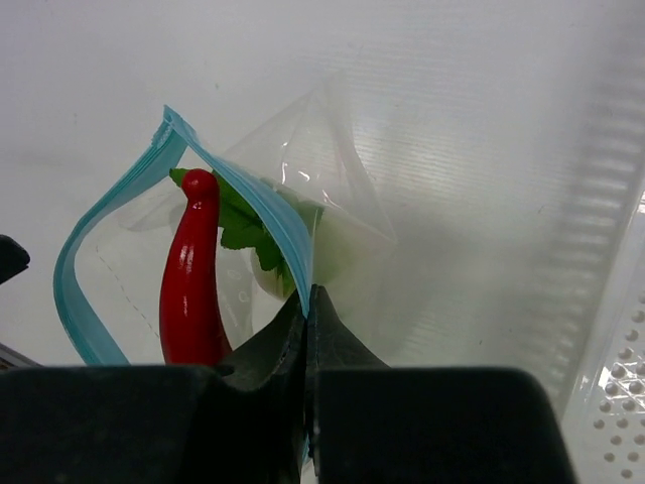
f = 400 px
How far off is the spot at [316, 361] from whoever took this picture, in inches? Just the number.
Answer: 3.2
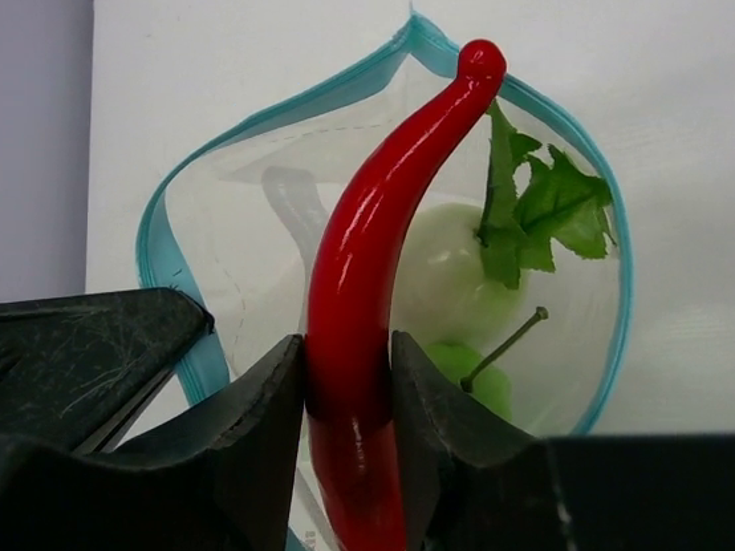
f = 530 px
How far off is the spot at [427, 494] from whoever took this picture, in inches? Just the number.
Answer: 2.8
